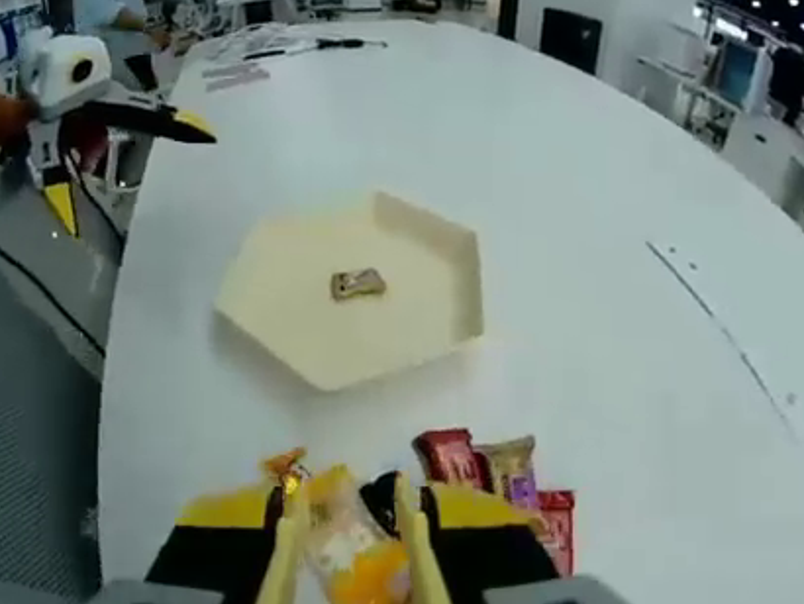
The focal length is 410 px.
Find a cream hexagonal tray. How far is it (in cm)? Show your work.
Location: (359, 338)
Endpoints: (233, 321), (479, 261)
Size in pixels = sqrt((479 - 233)**2 + (321 - 261)**2) = 253 px
Real size ~ 20.4 cm
Distance = focal length * real size / size in pixels = 410 * 20.4 / 253 = 33.1 cm
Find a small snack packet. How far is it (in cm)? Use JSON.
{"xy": [448, 453], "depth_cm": 23.4}
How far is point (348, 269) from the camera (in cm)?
35.8
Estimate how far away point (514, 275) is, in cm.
35.9
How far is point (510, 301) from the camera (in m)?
0.34
